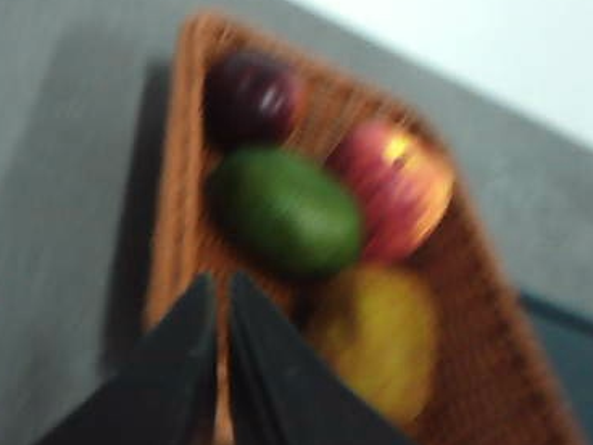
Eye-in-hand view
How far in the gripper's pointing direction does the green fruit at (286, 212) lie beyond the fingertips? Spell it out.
twenty centimetres

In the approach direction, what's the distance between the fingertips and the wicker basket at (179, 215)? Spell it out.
fifteen centimetres

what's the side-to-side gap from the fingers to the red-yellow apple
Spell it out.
nine centimetres right

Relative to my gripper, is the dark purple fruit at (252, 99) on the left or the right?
right

